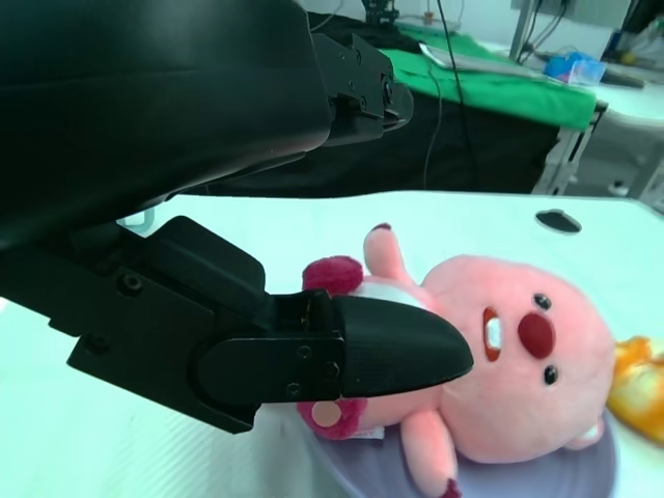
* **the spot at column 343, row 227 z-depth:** 18.8 inches.
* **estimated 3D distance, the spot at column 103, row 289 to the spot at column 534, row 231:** 21.5 inches.
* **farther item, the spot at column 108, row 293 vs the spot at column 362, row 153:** The spot at column 362, row 153.
